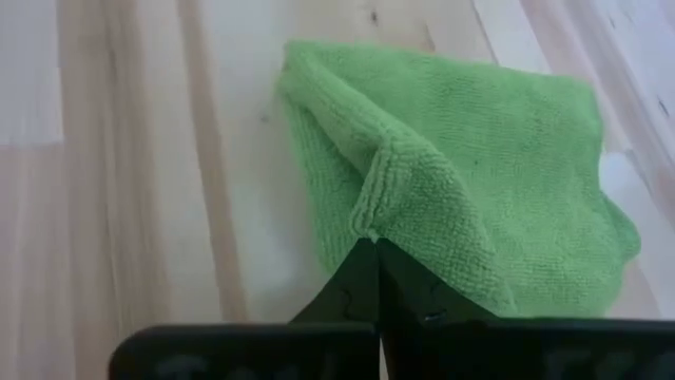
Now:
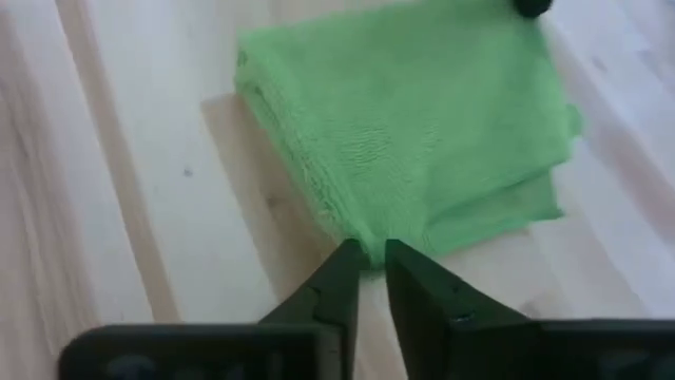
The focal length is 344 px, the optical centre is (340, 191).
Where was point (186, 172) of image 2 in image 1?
[261, 118]
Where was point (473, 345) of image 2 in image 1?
on the gripper
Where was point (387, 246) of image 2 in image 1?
on the gripper
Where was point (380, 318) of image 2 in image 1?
hidden
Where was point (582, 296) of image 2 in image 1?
hidden
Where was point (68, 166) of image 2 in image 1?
[152, 89]
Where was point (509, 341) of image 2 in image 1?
on the gripper
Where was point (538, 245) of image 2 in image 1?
hidden
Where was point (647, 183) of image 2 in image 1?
out of view
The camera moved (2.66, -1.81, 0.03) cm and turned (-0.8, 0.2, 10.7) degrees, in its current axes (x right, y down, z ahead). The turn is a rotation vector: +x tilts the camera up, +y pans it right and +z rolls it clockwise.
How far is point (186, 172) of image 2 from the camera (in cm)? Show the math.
In image 1: (261, 118)
Lens distortion: small
Without the rotation = (261, 118) rotated by (0.8, -0.2, -10.7) degrees = (247, 129)
Disparity in x = 247 - 186 = 61 px
Pixels from centre = 247 - 340 = -93 px
Depth = (focal length * move right - pixels from centre * move ahead) / disparity = (344 * 2.66 - (-93) * 0.03) / 61 = (915.04 - (-2.79)) / 61 = 917.83 / 61 = 15.0 cm
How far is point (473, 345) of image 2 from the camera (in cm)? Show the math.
In image 1: it moves with the camera, so can't triangulate
Estimated depth ~ 5.1 cm
